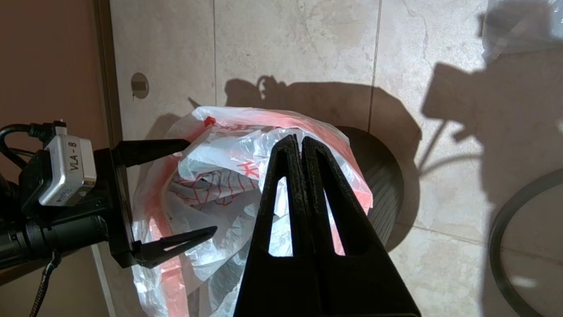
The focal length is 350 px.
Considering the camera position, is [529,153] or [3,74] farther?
[3,74]

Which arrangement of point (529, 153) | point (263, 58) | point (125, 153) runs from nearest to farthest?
point (125, 153)
point (529, 153)
point (263, 58)

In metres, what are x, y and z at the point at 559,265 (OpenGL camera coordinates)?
(0.361, -0.138, -0.454)

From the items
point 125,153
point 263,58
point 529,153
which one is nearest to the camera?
point 125,153

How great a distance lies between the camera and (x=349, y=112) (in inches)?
22.01

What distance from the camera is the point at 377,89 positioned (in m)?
0.530

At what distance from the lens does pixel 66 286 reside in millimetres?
971

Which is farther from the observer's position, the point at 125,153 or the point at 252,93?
the point at 252,93

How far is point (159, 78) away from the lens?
0.753 m

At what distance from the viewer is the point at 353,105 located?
55.3 centimetres

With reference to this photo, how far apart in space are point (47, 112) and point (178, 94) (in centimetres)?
27.0

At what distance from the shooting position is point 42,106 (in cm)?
69.0

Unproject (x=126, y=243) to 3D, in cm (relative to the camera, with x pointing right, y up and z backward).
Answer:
(-13.6, -7.4, -29.6)

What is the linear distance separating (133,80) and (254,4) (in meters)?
0.364

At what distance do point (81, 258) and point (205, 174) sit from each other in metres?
0.837

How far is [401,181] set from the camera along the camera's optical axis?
0.532m

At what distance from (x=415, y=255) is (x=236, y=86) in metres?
0.429

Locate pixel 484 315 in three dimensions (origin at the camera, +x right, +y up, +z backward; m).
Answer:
(0.299, -0.232, -0.514)

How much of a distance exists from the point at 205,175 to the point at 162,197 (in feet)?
0.177

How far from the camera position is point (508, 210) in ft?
1.544

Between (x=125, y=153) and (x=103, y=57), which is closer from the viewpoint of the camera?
(x=125, y=153)

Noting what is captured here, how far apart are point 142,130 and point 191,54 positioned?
0.780 ft

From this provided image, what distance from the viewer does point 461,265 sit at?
1.688ft
